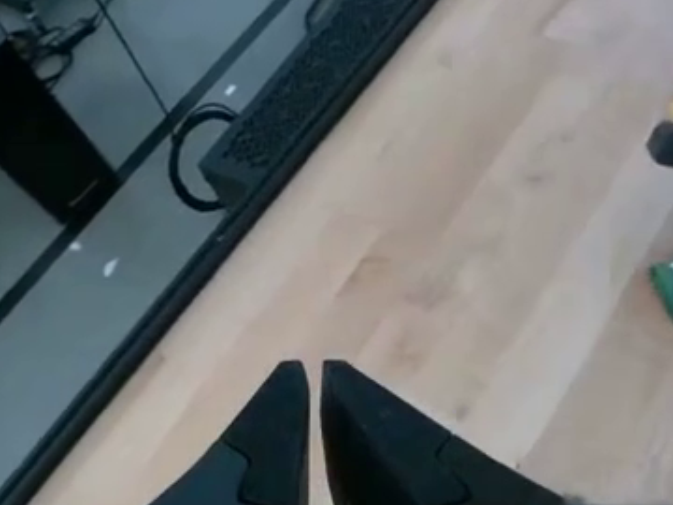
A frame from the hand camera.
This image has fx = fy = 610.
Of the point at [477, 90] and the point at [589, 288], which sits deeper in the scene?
the point at [477, 90]
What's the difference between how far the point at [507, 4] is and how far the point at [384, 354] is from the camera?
approx. 0.188 metres
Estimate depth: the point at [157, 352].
approx. 0.525 metres
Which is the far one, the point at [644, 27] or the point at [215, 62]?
the point at [215, 62]
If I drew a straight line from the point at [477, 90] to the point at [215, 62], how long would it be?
approx. 1.625 metres
